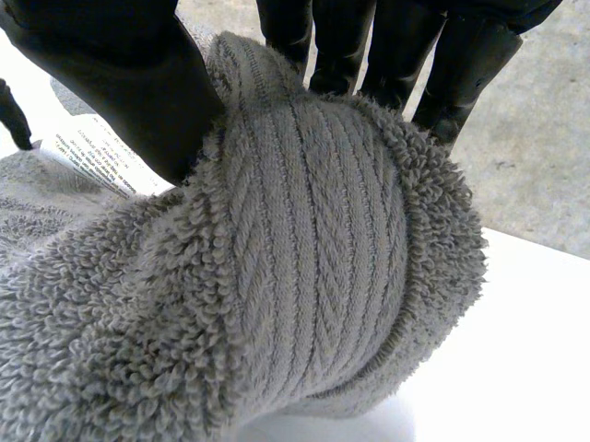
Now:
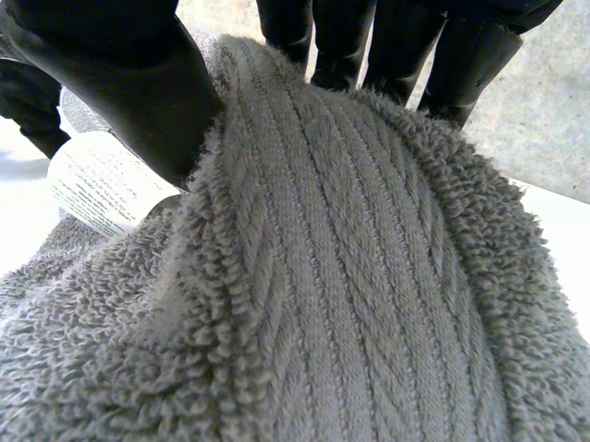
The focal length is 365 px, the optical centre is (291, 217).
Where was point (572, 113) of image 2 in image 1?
[461, 147]
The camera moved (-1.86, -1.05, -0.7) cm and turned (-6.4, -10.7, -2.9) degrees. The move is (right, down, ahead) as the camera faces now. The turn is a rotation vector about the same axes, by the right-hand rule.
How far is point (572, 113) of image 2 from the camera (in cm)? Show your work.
In image 1: (461, 147)
Lens distortion: small
With the camera's turn undone = (461, 147) rotated by (6.4, 10.7, 2.9) degrees = (565, 104)
Disparity in y = 104 - 113 = -9 px, too small to triangulate
Depth by eye ≈ 52.7 cm
